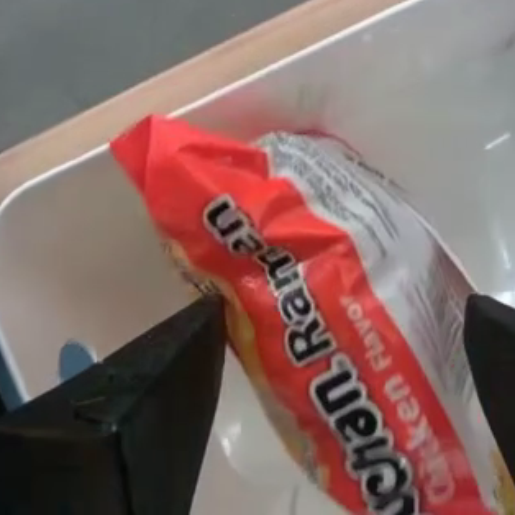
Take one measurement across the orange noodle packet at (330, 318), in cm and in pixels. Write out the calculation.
Actual size ~ 5.1 cm
Endpoints: (244, 370), (448, 248)
Size in pixels = sqrt((448 - 244)**2 + (370 - 248)**2) = 238 px
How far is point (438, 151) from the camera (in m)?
0.188
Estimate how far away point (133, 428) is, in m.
0.062
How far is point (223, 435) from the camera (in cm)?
20.6
